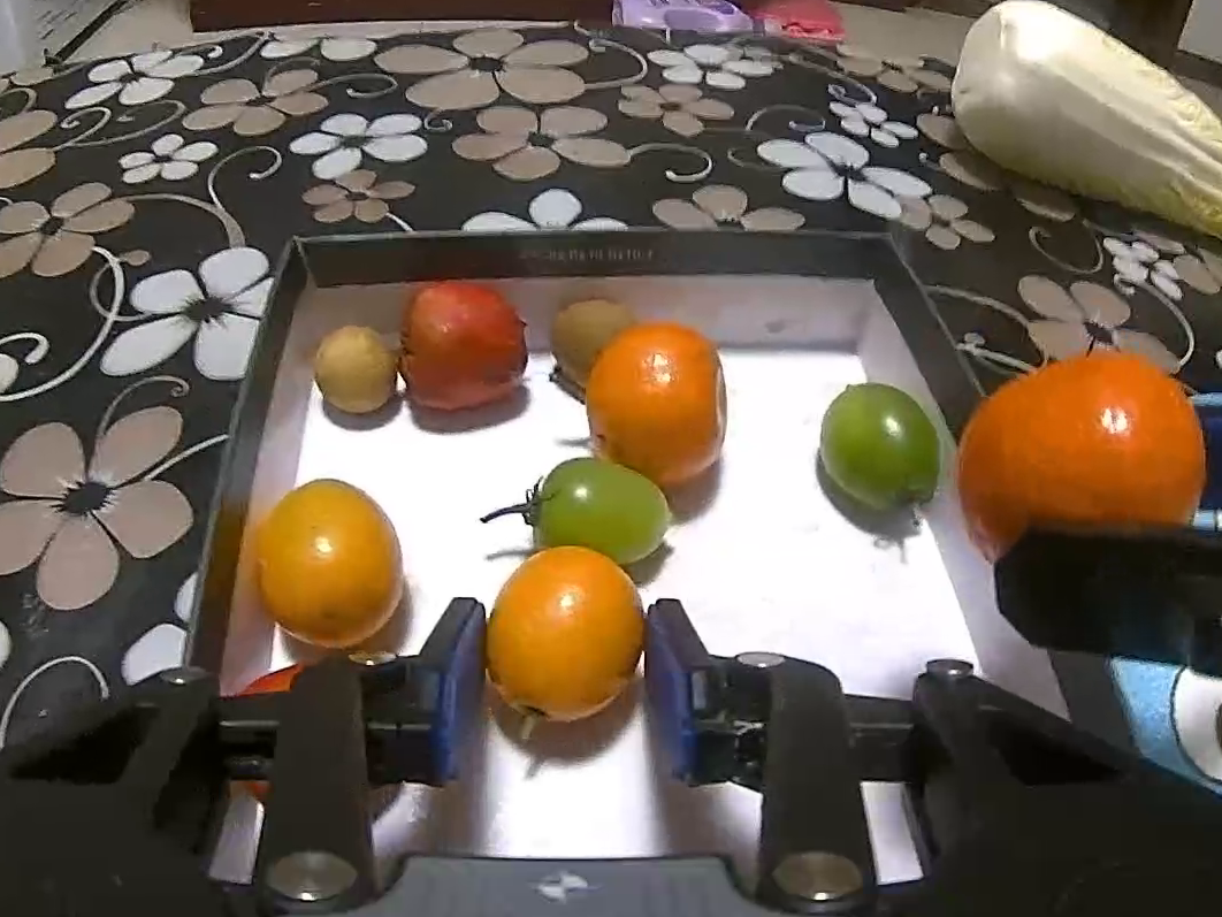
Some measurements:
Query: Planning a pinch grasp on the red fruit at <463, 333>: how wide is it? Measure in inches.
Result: around 1.3 inches
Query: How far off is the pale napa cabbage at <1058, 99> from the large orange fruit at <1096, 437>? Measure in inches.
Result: around 11.7 inches
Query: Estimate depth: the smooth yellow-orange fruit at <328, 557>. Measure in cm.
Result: around 16.6 centimetres
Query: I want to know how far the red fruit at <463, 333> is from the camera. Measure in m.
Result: around 0.215 metres
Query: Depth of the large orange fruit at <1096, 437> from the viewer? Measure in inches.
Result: around 4.0 inches
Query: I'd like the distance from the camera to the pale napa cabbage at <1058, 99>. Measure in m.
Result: around 0.316 metres
